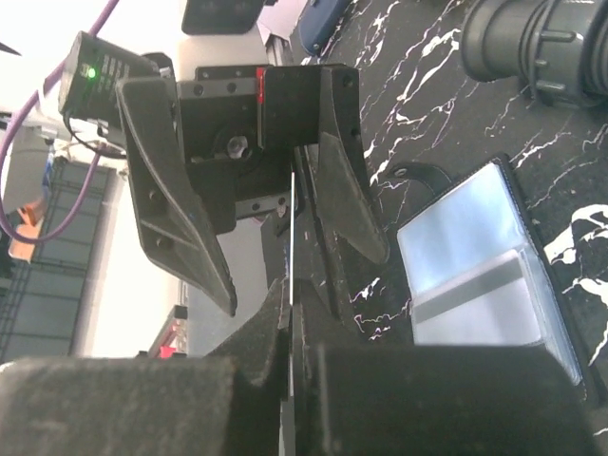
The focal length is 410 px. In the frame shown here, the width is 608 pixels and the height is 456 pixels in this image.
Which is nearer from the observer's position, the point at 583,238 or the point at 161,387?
the point at 161,387

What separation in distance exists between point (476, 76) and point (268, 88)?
0.438 ft

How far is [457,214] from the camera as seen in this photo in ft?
0.927

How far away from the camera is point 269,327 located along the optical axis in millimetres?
93

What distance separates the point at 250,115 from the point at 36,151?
1.007m

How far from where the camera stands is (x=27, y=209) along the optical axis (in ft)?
7.981

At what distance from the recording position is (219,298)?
0.648ft

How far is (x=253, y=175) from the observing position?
0.270 m

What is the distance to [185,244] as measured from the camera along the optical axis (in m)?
0.211

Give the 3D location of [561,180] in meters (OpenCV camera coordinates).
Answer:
(0.146, -0.027, 0.234)

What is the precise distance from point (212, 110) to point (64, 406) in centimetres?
22.4

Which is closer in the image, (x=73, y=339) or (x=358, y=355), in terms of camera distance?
(x=358, y=355)

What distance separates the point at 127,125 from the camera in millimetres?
201

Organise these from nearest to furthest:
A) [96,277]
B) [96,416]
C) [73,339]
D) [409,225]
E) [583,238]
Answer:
[96,416] < [583,238] < [409,225] < [73,339] < [96,277]

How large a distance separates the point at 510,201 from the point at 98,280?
2459 millimetres

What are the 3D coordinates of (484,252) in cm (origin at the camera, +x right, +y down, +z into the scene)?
(11.2, 1.5, 25.4)

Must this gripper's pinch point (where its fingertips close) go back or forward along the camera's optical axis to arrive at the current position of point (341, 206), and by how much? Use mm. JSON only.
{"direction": "forward", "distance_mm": 113}

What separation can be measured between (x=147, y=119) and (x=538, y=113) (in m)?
0.230

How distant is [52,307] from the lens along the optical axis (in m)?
2.141

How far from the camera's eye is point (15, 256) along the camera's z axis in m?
2.217

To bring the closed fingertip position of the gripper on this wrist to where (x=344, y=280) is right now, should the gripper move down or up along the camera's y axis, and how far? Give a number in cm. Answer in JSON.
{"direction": "down", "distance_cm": 3.1}

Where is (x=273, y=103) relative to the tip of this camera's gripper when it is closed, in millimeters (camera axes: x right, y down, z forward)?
(-15, -94, 95)

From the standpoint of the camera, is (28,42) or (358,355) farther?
(28,42)

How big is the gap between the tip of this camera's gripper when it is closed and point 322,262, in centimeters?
29.8

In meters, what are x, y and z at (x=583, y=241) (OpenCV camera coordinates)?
(0.147, 0.007, 0.217)

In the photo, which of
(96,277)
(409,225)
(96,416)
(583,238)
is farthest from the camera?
(96,277)

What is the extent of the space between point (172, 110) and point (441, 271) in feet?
0.650
